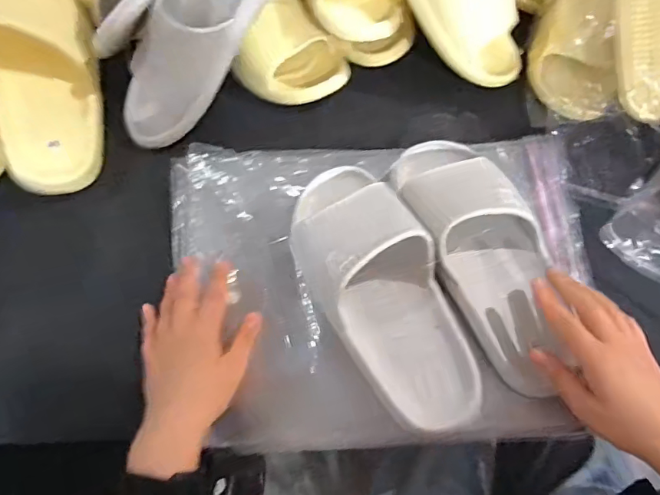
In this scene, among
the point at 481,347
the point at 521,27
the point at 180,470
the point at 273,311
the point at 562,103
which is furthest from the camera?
the point at 521,27

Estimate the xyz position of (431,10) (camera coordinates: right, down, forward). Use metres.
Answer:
(0.107, -0.239, 0.491)

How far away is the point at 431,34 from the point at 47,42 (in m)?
0.401

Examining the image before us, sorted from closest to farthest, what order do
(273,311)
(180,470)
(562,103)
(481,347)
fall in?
(180,470), (481,347), (273,311), (562,103)

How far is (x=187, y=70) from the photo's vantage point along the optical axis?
20.35 inches

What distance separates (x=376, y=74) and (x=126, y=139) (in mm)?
288

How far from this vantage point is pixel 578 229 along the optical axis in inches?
17.15

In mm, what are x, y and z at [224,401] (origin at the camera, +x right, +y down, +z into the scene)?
(-87, 131, 393)

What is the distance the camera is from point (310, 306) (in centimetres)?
44.6

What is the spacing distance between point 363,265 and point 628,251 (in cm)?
24.8

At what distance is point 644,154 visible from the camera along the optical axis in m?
0.438

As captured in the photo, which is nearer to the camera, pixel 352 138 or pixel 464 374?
pixel 464 374

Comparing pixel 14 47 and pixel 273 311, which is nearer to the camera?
pixel 273 311

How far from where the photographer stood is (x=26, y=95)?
1.778 ft

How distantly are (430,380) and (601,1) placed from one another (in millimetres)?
407

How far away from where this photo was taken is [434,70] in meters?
0.542

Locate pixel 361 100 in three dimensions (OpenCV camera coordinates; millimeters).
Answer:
(40, -166, 552)

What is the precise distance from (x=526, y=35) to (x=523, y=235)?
262 millimetres

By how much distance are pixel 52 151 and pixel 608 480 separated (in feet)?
2.445

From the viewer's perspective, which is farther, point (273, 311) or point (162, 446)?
point (273, 311)

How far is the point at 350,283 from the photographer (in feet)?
1.275

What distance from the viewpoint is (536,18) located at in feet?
1.768

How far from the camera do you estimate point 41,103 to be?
1.787 feet
